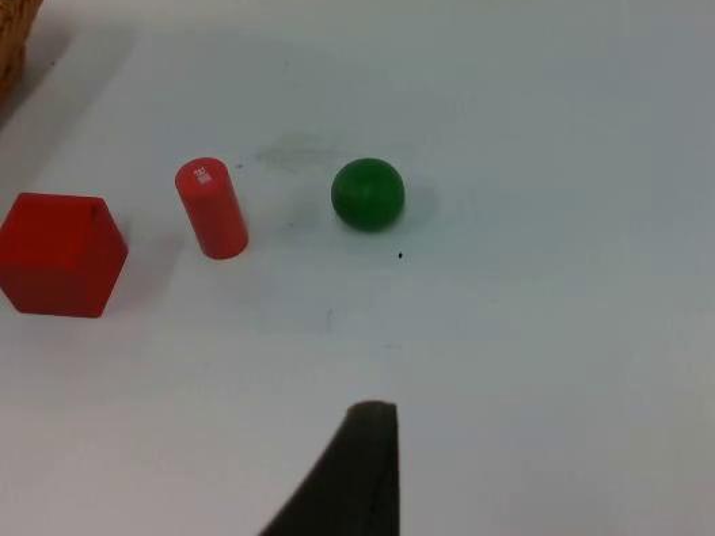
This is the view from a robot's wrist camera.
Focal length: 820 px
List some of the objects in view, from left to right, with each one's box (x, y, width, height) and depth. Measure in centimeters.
1. red cube: [0, 193, 128, 125], 44.2 cm
2. red cylinder: [175, 157, 73, 102], 45.5 cm
3. green ball: [331, 159, 73, 73], 48.7 cm

